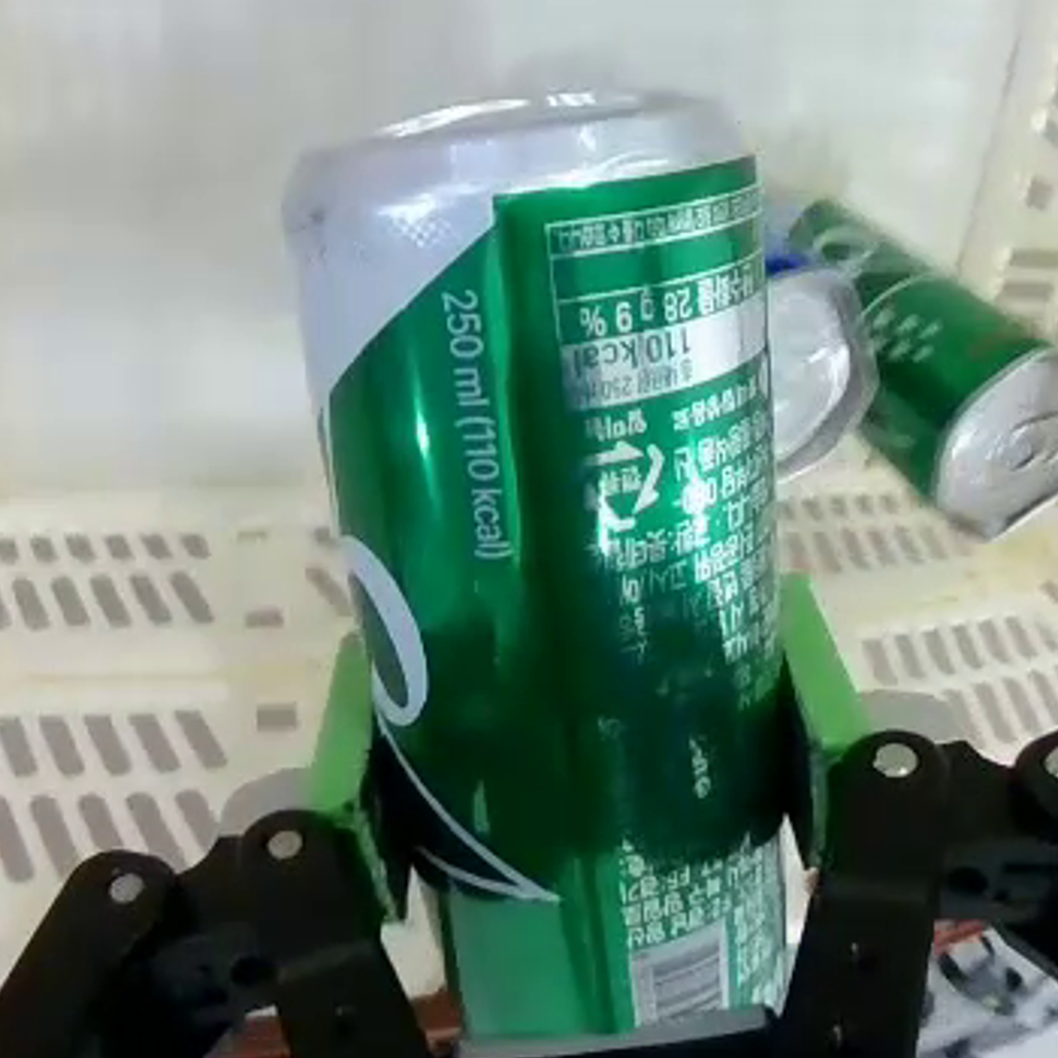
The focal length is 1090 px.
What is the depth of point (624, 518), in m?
0.11
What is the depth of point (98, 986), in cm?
8.9
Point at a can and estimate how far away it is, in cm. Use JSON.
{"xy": [536, 315], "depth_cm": 10.4}
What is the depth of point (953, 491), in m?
0.25
